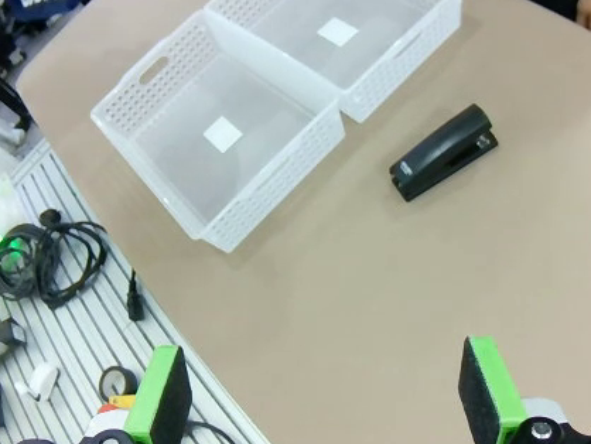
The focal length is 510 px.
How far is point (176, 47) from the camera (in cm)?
67.2
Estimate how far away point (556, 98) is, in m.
0.528
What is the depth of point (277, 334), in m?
0.510
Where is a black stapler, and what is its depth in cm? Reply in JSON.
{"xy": [463, 140], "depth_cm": 49.3}
